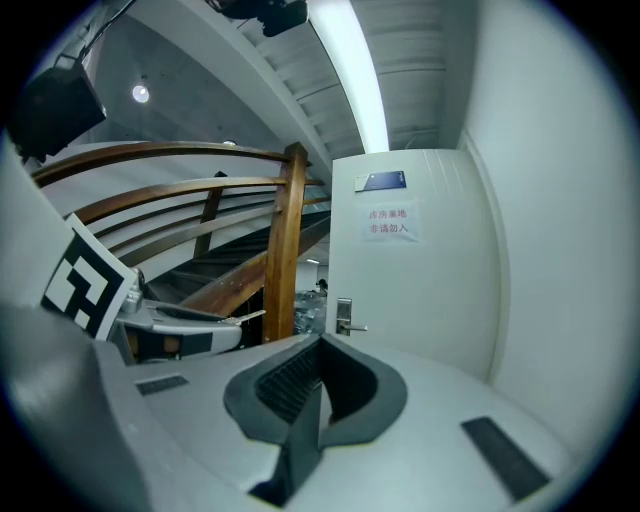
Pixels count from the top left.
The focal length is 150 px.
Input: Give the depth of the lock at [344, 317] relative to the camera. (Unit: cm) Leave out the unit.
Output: 69.5
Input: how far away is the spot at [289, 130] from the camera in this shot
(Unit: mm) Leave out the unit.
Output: 942
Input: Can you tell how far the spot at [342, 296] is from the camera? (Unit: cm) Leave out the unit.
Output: 72.3
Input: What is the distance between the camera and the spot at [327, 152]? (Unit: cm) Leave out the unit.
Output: 137.0
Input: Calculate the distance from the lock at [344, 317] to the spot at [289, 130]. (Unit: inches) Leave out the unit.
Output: 52.4
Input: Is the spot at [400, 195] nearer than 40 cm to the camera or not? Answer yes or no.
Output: no
